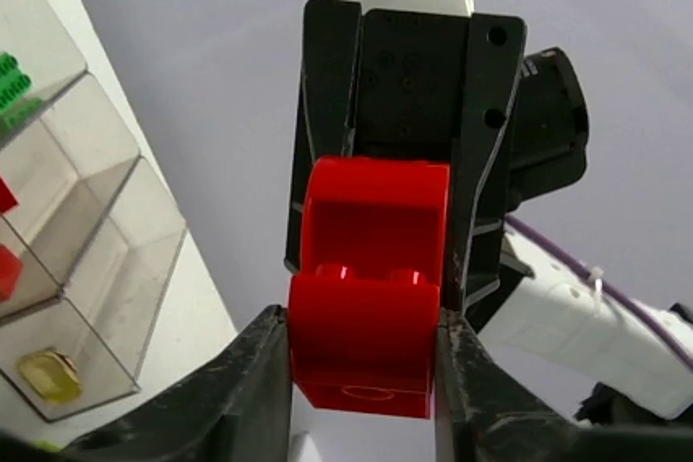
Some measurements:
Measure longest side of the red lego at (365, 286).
Maybe 6.0 centimetres.
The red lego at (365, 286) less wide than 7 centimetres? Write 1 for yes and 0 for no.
1
